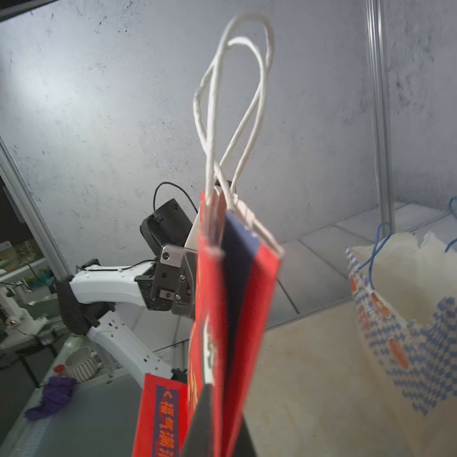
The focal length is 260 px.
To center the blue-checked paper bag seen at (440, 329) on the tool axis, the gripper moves 31.3 centimeters right and 18.6 centimeters down.
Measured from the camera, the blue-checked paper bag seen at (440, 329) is 37.2 centimeters away.
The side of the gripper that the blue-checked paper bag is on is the right.
